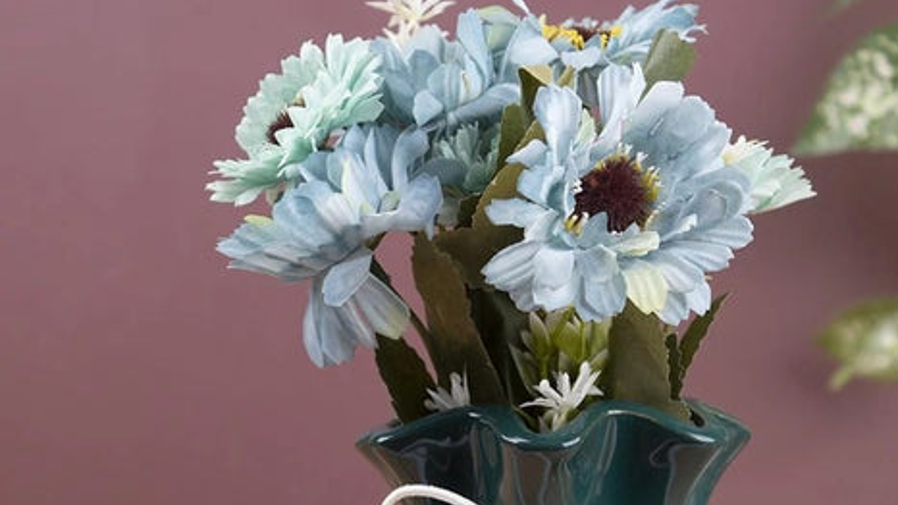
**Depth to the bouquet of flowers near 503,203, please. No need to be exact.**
Looks like 66 cm.

